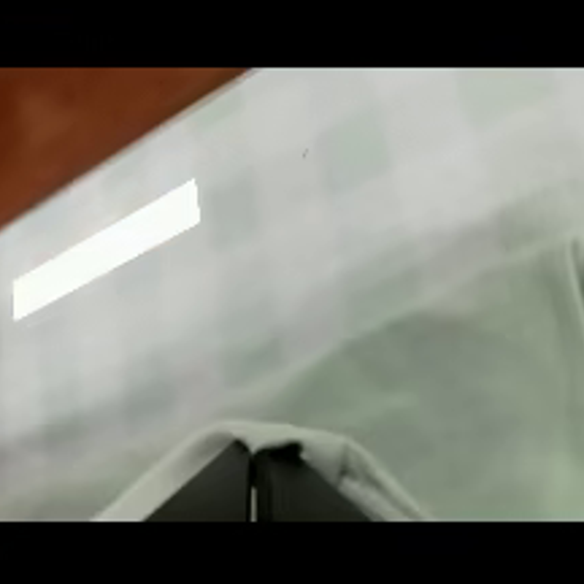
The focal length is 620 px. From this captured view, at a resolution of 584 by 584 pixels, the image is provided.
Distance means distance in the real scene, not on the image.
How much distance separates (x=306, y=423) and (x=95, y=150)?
0.824 ft

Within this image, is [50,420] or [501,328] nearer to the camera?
[501,328]

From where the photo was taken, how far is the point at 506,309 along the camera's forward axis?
0.906 feet

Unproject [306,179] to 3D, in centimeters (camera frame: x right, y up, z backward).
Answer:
(0.8, 6.2, -34.6)

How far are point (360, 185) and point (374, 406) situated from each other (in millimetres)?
115

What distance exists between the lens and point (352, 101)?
0.34 meters

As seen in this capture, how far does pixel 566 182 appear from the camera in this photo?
0.28 meters

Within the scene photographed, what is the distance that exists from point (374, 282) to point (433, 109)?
0.09 meters

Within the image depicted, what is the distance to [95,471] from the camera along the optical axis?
0.38 m

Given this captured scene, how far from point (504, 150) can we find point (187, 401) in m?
0.21

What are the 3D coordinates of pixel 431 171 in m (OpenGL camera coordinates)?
(0.067, 0.058, -0.311)

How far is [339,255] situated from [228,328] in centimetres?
7.6

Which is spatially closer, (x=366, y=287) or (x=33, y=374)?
(x=366, y=287)

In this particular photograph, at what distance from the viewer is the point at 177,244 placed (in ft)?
1.26

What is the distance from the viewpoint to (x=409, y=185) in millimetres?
314

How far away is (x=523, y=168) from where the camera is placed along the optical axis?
28.9cm

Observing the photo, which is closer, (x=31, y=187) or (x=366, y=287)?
(x=366, y=287)

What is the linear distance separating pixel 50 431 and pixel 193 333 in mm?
135

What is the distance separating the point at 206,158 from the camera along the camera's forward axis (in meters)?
0.39

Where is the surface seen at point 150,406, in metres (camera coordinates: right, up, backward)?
(-0.085, -0.069, -0.364)

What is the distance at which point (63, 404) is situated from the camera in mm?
405
